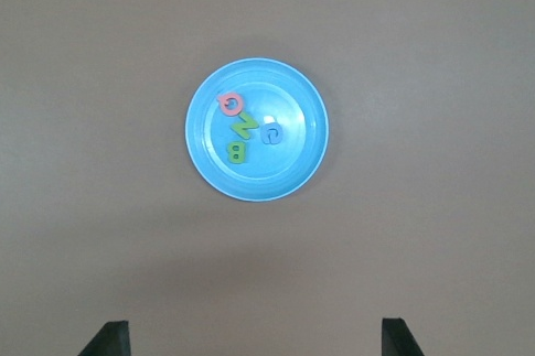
Input: Tell me if the blue plate would slide into a 35 centimeters opening without touching the sides.
Output: Yes
Input: Report the depth value at the blue plate.
Output: Approx. 60.5 centimeters
